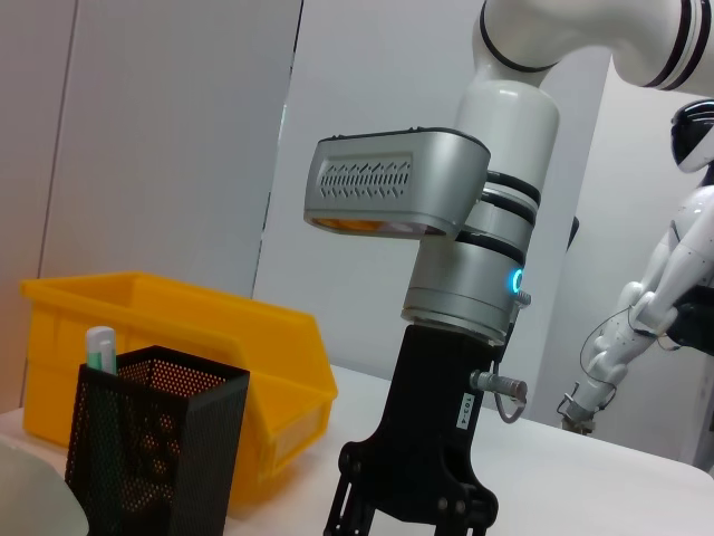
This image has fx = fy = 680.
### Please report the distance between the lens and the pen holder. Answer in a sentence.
From the viewpoint of this photo, the pen holder is 36.3 cm away.

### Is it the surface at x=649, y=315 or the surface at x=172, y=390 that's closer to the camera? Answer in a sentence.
Comparing the surface at x=649, y=315 and the surface at x=172, y=390, the smaller distance from the camera belongs to the surface at x=172, y=390.

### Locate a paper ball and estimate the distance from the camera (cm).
There isn't a paper ball in this view.

